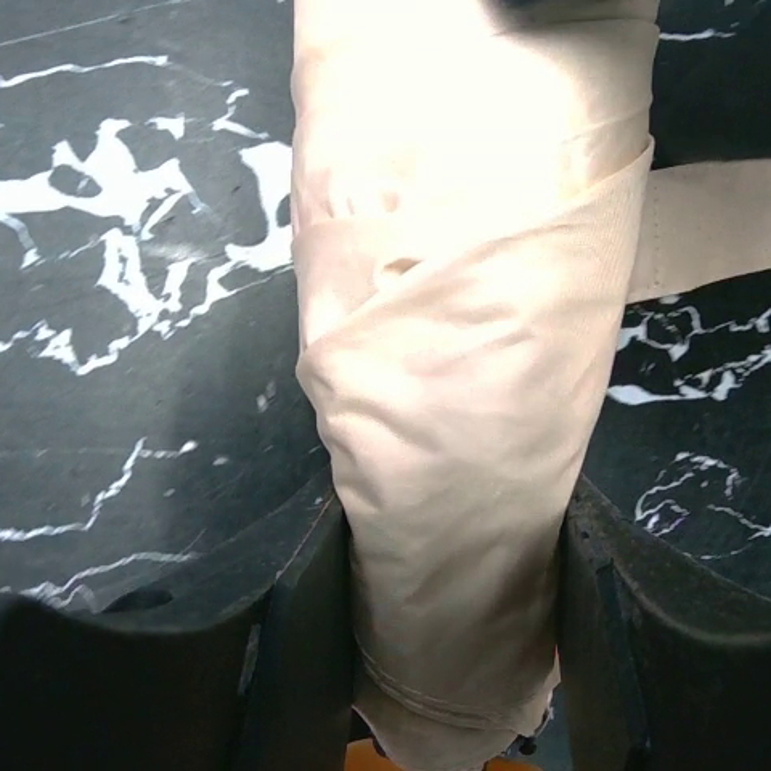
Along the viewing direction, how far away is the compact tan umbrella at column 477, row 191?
It's 9.7 cm away.

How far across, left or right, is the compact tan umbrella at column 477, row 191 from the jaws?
Looks like 0.4 cm right.

